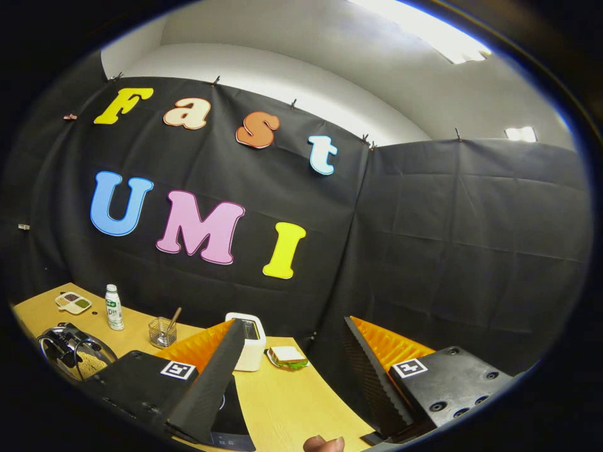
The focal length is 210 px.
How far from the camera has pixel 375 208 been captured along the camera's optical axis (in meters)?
1.136

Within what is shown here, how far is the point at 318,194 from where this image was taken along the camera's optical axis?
3.797 feet

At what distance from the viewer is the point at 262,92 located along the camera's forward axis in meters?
1.149

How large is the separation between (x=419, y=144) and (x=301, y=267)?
3.621 feet

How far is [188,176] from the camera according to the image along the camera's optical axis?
2.756ft

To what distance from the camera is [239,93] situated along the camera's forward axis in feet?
3.079

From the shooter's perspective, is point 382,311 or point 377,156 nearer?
point 382,311

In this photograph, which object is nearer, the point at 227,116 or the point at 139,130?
the point at 139,130

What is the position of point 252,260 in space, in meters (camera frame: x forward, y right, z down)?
(0.958, -0.238, 0.194)

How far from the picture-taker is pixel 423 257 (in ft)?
2.647

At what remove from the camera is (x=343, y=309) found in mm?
1036

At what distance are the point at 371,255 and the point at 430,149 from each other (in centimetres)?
79.4

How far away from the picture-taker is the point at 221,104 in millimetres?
894

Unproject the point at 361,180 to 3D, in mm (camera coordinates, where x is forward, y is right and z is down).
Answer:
(1306, 410, -352)

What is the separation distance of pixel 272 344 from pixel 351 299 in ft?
1.713

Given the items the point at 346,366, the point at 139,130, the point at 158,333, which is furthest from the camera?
the point at 346,366

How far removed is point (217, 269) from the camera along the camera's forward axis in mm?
882

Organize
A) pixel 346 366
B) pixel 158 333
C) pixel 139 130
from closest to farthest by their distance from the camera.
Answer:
pixel 158 333 < pixel 139 130 < pixel 346 366

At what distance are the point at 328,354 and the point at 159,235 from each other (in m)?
1.168

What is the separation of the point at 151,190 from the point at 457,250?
4.656ft

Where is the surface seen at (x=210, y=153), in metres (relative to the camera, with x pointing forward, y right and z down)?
(0.879, -0.448, -0.414)

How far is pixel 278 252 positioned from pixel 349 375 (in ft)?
2.904

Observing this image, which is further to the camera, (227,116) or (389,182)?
(389,182)
